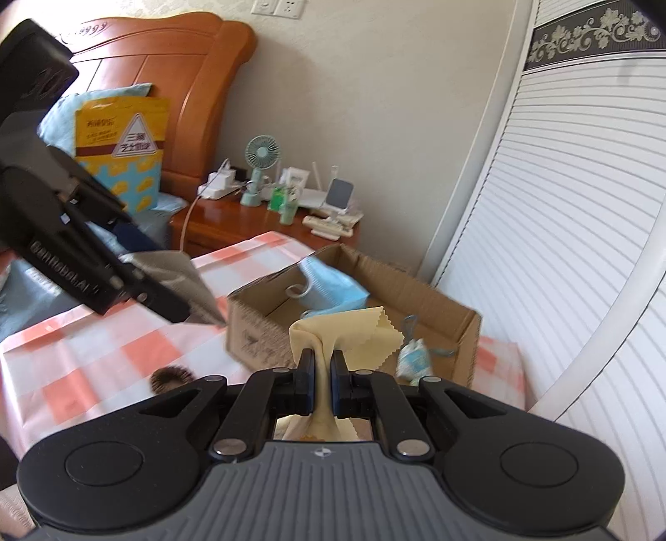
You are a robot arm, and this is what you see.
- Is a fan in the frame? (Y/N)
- Y
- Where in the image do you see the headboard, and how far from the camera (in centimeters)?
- (200, 83), 74.5 cm
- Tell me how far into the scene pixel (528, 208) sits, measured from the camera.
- Approximately 59.1 cm.
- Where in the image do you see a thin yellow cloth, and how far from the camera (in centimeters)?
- (349, 333), 14.5 cm
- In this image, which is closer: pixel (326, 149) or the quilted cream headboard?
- I can't answer that: there isn't a quilted cream headboard in the photo.
